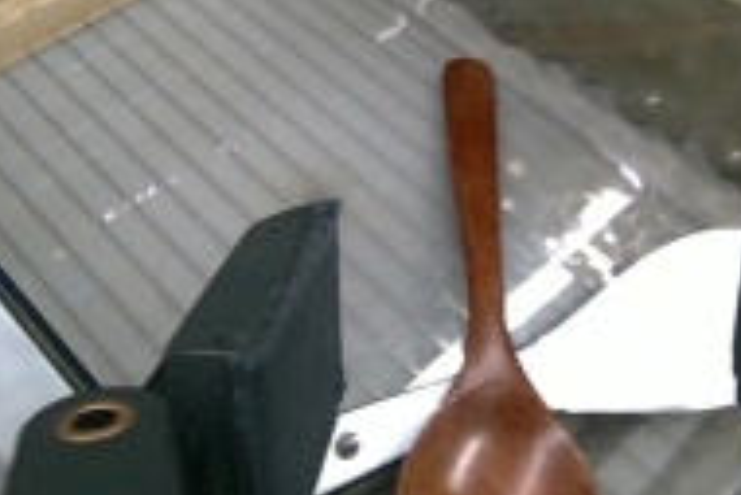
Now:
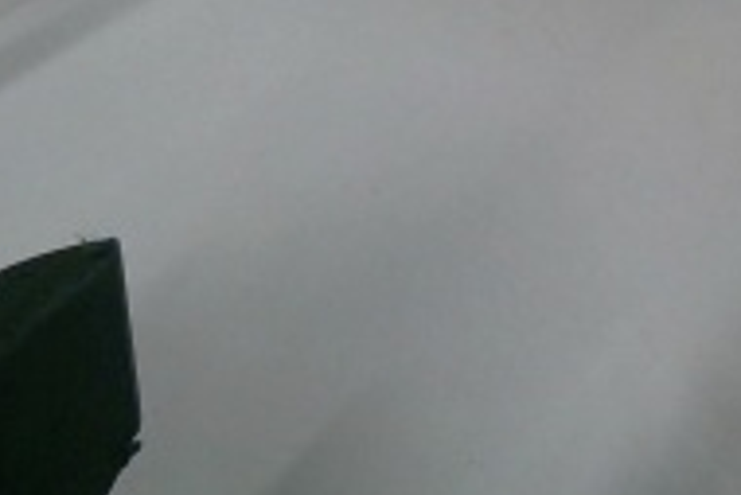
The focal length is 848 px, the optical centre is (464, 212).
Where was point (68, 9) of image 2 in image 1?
out of view
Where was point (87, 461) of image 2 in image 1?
on the gripper
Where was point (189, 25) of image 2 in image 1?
out of view
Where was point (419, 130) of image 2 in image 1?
out of view
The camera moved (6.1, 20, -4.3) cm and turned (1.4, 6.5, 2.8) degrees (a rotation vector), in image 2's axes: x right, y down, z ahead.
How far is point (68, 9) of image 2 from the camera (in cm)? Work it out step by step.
Match in image 1: out of view, so can't triangulate
Estimated depth: about 16.9 cm
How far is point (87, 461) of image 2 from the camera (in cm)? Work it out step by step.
Match in image 1: it moves with the camera, so can't triangulate
Estimated depth: about 7.5 cm
